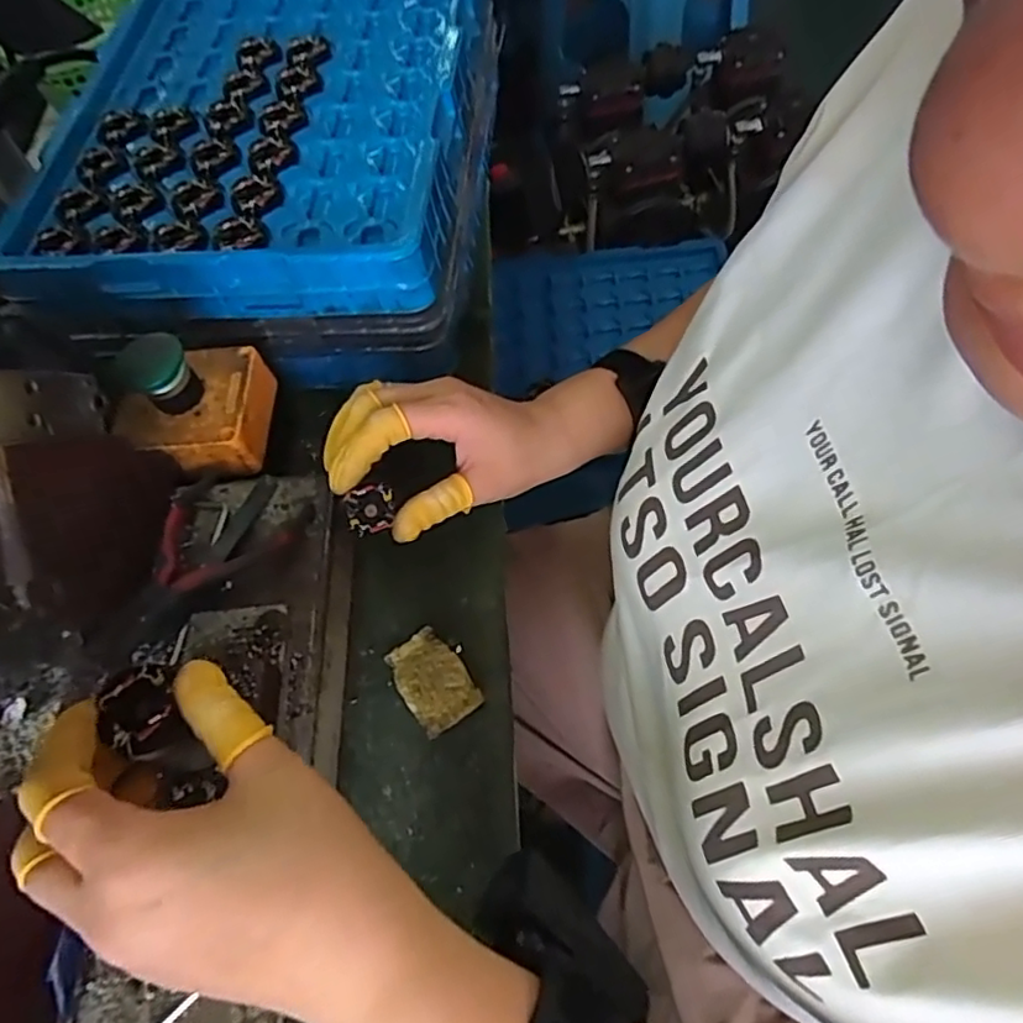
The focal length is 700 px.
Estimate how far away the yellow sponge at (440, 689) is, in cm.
37.4
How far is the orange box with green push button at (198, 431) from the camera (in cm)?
39.9
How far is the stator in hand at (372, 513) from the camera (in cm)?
36.8
